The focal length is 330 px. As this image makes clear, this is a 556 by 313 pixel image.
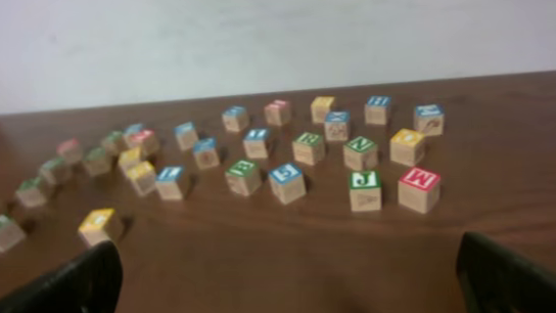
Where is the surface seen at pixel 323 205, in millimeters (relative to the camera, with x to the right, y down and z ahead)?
(50, 53, 363)

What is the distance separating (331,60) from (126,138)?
372mm

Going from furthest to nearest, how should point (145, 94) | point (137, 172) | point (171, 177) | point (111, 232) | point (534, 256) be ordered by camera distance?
point (145, 94)
point (137, 172)
point (171, 177)
point (111, 232)
point (534, 256)

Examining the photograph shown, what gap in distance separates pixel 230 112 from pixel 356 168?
0.237 m

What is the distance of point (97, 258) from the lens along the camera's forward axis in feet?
0.279

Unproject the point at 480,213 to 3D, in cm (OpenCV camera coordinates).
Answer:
(19.2, 5.4, 31.1)

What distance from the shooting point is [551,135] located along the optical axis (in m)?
0.380

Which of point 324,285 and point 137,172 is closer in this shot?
point 324,285

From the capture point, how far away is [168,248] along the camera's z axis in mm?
360

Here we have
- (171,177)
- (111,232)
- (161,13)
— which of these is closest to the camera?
(111,232)

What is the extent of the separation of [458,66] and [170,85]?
54.4 centimetres

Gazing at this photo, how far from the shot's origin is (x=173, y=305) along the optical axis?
30.0 cm

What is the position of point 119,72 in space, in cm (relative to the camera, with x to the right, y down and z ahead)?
(-33.8, -18.0, 70.2)

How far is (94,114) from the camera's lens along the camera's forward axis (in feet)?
2.469

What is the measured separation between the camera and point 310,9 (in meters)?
0.537

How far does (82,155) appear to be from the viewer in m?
0.565

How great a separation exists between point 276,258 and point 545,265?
0.719ft

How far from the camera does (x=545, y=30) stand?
476mm

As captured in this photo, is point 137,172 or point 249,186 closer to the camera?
point 249,186

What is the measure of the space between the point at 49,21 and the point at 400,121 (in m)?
0.711

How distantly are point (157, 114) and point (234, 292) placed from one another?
18.59 inches

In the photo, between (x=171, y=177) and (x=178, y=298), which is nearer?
(x=178, y=298)

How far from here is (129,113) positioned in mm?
711
